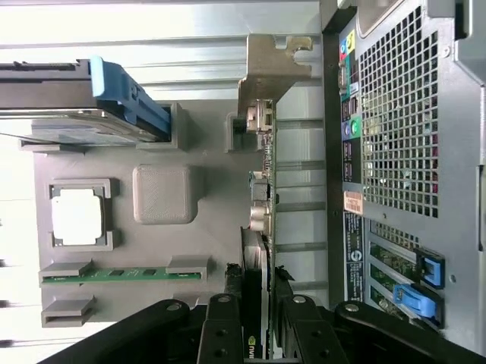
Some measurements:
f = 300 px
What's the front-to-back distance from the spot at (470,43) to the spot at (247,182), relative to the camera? Roughly 15.1 cm
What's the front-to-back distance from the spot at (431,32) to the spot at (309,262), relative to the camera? Roughly 14.8 cm
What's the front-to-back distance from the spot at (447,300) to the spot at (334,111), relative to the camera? Roughly 12.5 cm
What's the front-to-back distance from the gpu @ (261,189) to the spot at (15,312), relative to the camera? Roughly 14.0 cm
